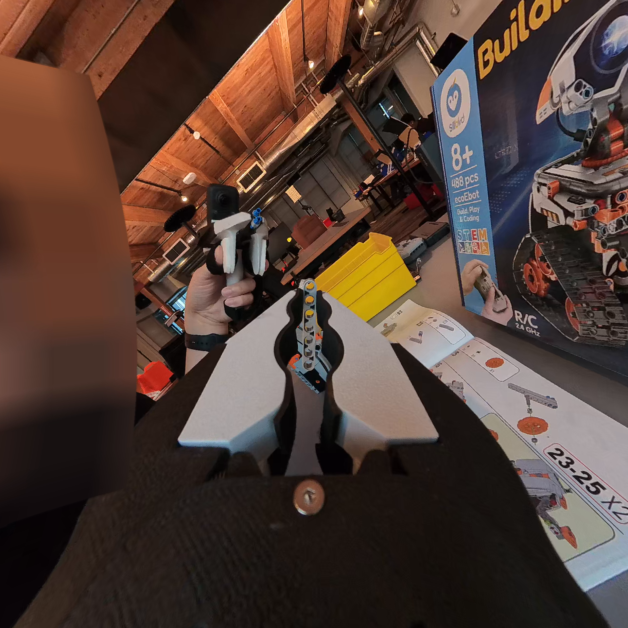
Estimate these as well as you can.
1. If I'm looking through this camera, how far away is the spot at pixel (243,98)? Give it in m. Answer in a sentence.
Along the camera's viewing axis, the spot at pixel (243,98) is 4.82 metres out.
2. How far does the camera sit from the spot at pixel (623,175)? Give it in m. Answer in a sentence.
Relative to the camera, the spot at pixel (623,175) sits at a depth of 0.12 metres.
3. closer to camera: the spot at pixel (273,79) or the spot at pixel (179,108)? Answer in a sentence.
In this photo, of the spot at pixel (273,79) and the spot at pixel (179,108), the one closer to the camera is the spot at pixel (179,108).
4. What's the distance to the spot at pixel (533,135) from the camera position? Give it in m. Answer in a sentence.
The range from the camera to the spot at pixel (533,135) is 0.16 metres.
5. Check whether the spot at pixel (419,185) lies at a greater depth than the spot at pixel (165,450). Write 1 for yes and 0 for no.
1
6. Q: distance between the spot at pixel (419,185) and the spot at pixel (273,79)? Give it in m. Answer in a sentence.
Measured in 3D, the distance from the spot at pixel (419,185) to the spot at pixel (273,79) is 3.62 metres.
